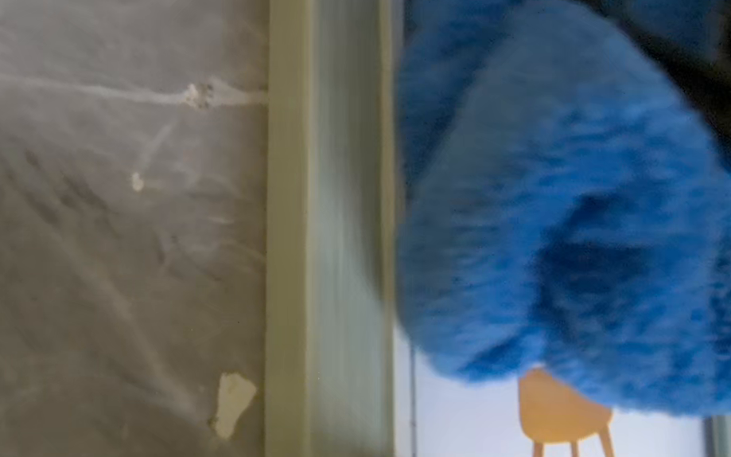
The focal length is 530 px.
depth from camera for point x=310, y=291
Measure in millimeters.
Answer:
It's roughly 89 millimeters from the lens.
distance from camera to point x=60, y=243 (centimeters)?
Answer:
It's 8.2 centimeters away.
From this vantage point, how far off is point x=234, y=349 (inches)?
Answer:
Depth: 3.7 inches.
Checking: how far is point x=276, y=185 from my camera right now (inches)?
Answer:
Depth: 3.8 inches.
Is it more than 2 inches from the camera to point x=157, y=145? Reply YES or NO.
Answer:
YES
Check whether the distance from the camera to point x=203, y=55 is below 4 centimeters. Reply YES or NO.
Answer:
NO
